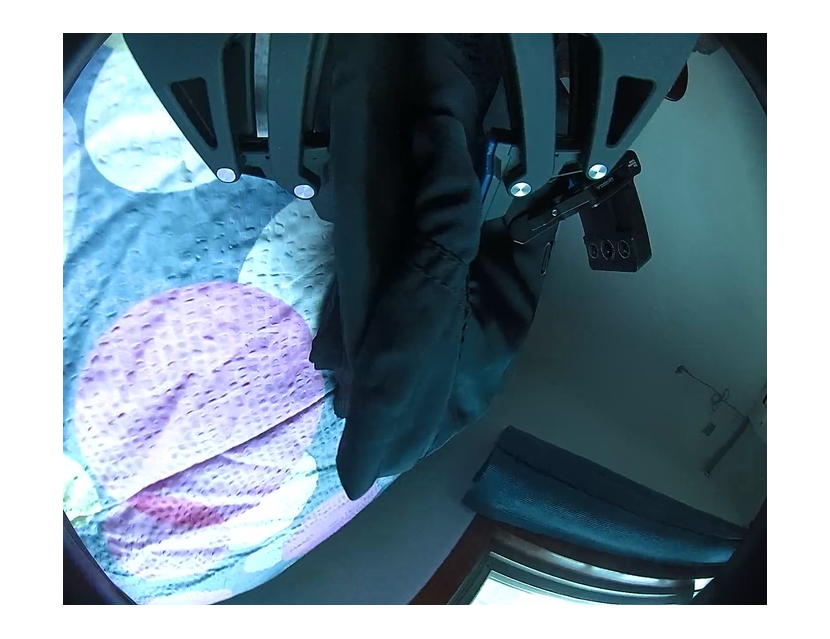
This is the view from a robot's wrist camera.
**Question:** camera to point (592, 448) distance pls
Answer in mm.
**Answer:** Depth: 774 mm.

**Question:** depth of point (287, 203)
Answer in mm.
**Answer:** About 112 mm.

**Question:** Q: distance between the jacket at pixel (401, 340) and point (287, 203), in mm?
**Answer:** Roughly 83 mm in a straight line.

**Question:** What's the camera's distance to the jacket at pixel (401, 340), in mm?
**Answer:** About 90 mm from the camera.

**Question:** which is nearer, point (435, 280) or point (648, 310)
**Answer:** Going with point (435, 280).

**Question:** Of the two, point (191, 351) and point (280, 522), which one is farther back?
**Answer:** My answer is point (280, 522).

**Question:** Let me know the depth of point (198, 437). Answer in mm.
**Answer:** The camera is 99 mm from point (198, 437).

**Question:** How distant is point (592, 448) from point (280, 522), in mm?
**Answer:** 1073 mm

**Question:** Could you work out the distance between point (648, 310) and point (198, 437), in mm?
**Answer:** It comes to 1377 mm.

